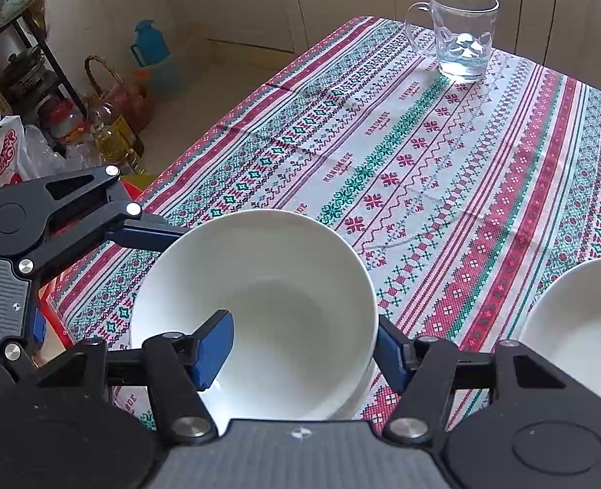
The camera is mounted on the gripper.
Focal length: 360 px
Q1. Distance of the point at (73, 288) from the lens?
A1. 322 mm

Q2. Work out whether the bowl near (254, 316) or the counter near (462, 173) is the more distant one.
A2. the counter

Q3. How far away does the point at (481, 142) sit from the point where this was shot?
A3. 320 mm

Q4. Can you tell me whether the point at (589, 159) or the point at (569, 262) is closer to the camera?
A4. the point at (569, 262)

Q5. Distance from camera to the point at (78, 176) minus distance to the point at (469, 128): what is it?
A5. -168 mm

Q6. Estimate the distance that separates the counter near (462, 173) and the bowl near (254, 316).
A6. 236 mm

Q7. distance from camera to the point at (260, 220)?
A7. 162 mm

